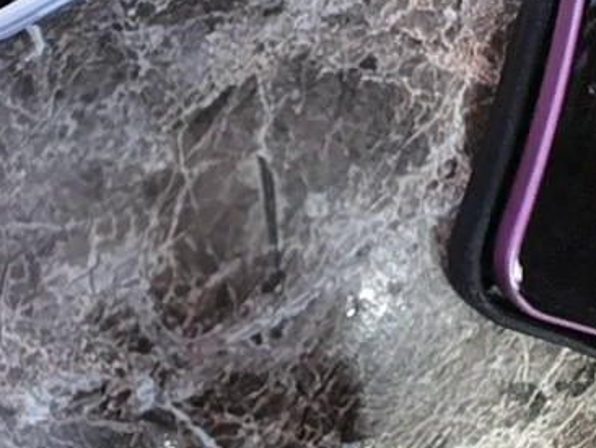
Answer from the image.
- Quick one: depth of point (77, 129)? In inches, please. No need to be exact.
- Estimated at 4 inches.
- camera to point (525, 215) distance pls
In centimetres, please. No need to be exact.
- About 10 centimetres from the camera.
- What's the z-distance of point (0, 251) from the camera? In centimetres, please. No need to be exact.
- 10 centimetres, roughly.
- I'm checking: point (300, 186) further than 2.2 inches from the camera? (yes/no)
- yes
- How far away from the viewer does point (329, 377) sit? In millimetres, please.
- I'd say 114 millimetres.
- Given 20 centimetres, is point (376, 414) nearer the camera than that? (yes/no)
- yes
